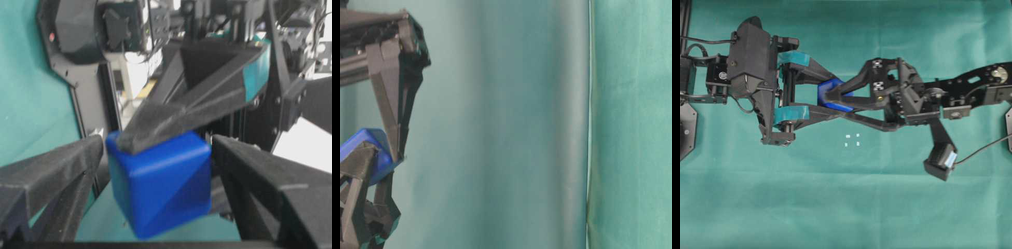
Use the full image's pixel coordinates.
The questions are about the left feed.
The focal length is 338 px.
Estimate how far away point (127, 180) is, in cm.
14.0
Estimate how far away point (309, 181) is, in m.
0.092
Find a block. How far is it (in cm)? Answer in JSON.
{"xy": [161, 182], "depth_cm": 14.3}
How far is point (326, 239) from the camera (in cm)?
7.8
